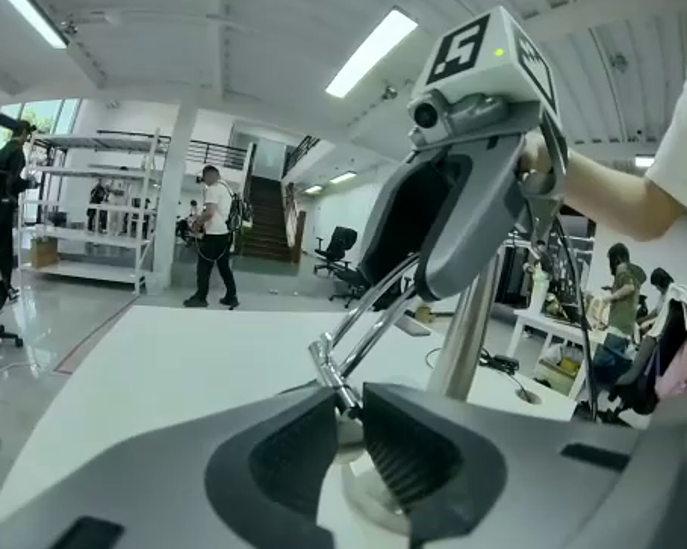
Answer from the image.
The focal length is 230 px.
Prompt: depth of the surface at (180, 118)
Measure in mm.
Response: About 2398 mm

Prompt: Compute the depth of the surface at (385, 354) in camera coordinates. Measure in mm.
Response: About 504 mm

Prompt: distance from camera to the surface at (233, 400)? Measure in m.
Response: About 0.309 m

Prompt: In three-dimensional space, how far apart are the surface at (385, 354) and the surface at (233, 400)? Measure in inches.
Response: About 13.0 in

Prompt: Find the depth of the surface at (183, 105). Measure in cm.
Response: About 235.8 cm

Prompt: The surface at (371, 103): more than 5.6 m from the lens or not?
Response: No

